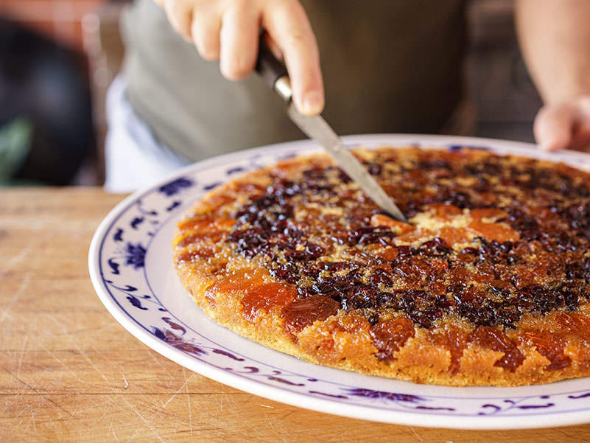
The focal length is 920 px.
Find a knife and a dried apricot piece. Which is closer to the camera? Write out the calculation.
Knife: pixel (323, 133), depth ≈ 64.5 cm
Dried apricot piece: pixel (498, 346), depth ≈ 52.4 cm
Depths: 52.4 < 64.5
Answer: dried apricot piece
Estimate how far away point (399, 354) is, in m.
0.52
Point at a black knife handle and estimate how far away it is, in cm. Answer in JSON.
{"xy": [269, 65], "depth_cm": 65.7}
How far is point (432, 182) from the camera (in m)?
0.73
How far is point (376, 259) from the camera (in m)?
0.60
